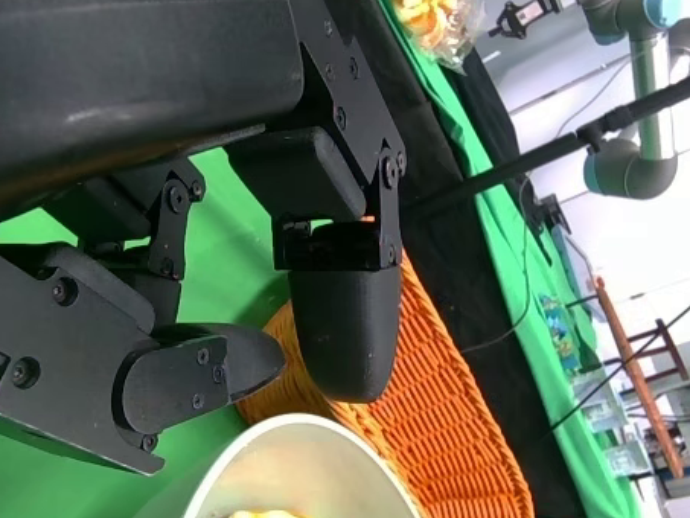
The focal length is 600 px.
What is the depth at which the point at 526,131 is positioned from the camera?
1.751 metres

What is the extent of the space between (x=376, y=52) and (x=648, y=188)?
84.5 centimetres

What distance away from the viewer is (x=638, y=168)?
52.55 inches

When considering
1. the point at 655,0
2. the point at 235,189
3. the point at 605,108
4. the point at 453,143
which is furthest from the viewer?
the point at 605,108

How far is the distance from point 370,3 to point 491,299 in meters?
0.437

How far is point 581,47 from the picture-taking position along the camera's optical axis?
5.355 feet

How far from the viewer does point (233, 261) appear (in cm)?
40.1

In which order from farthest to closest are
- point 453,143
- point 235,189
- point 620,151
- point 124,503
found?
point 620,151 > point 453,143 > point 235,189 > point 124,503

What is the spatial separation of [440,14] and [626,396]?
2.439ft

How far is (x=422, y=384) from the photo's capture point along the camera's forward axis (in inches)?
18.39

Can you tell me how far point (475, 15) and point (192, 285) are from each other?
69.0 centimetres

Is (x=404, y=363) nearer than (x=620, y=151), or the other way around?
(x=404, y=363)

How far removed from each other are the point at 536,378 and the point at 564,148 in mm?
348

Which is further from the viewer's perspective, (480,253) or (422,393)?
(480,253)

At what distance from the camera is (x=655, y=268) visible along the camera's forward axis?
1866 millimetres

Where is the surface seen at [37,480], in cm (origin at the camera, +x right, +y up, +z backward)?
(-12.2, -8.8, -22.8)

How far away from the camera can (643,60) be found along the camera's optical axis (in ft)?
3.982

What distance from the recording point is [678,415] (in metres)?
1.463

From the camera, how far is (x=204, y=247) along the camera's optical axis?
0.376m

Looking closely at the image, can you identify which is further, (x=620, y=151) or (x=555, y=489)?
(x=620, y=151)

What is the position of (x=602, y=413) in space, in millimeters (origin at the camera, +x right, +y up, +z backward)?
(413, -248, -968)

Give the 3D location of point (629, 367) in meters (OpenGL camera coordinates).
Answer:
(0.498, -0.191, -1.060)

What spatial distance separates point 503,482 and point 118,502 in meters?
0.328
